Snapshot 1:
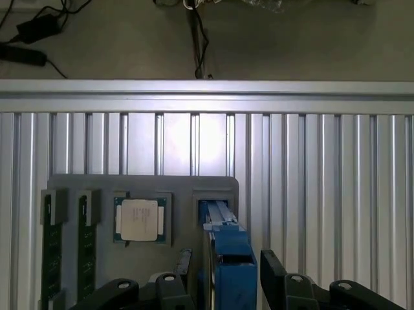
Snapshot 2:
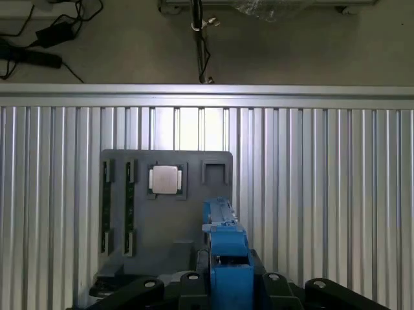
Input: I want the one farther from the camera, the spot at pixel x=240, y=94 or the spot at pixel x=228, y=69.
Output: Checking the spot at pixel x=240, y=94 against the spot at pixel x=228, y=69, the farther from the camera turns out to be the spot at pixel x=228, y=69.
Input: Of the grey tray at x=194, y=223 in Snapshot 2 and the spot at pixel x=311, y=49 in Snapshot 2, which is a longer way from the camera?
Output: Of the two, the grey tray at x=194, y=223 in Snapshot 2 and the spot at pixel x=311, y=49 in Snapshot 2, the farther is the spot at pixel x=311, y=49 in Snapshot 2.
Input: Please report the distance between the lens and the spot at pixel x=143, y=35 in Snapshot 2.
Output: The camera depth at the spot at pixel x=143, y=35 in Snapshot 2 is 126.2 centimetres.
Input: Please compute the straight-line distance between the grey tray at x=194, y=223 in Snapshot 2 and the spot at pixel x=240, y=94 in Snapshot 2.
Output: Straight-line distance, the grey tray at x=194, y=223 in Snapshot 2 to the spot at pixel x=240, y=94 in Snapshot 2: 21.7 centimetres.
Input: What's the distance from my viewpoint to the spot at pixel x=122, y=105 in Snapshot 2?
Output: Looking through the camera, the spot at pixel x=122, y=105 in Snapshot 2 is about 40.5 centimetres away.
